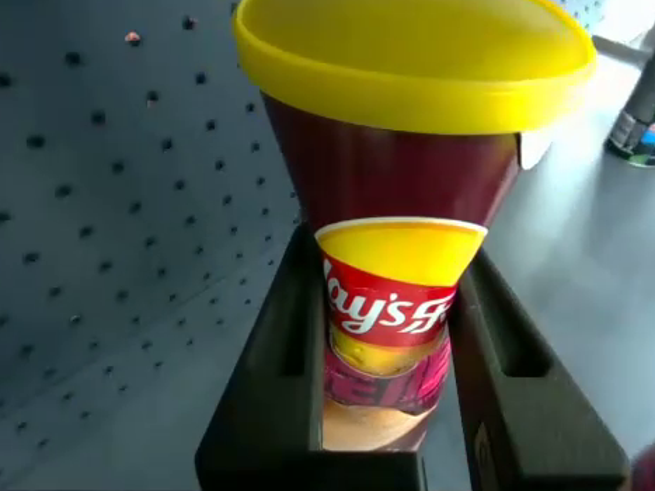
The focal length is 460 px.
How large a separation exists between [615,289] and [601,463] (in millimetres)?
346

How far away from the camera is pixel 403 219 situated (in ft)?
0.25

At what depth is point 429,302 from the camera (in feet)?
0.29

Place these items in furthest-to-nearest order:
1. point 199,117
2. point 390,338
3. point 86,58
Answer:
point 199,117 → point 86,58 → point 390,338

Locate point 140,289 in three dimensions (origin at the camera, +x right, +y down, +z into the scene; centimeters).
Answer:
(-11.1, 2.7, 27.7)

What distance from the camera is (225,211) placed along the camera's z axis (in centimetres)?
29.4

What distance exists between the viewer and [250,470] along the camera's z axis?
0.202 feet

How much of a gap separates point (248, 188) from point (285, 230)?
2.04 inches

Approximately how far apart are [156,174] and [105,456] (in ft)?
0.57

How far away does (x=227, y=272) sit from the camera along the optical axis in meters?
0.32

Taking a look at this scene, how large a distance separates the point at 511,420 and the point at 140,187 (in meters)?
0.23

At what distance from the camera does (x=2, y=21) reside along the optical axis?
18.0 centimetres

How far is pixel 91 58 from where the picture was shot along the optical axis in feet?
0.67

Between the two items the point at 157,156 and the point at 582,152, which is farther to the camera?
the point at 582,152

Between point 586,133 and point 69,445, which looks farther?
point 586,133

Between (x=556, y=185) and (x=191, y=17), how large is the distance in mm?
376

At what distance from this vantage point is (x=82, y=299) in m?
0.25

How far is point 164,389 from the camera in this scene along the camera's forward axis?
30.8 cm

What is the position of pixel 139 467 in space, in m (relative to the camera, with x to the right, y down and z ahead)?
(-0.111, 0.133, 0.272)

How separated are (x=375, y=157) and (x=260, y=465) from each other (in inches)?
1.84

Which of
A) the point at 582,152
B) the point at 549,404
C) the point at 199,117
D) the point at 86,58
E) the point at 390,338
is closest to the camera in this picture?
the point at 549,404

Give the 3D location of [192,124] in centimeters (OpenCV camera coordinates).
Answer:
(-7.2, -6.5, 25.1)

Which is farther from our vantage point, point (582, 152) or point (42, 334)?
point (582, 152)
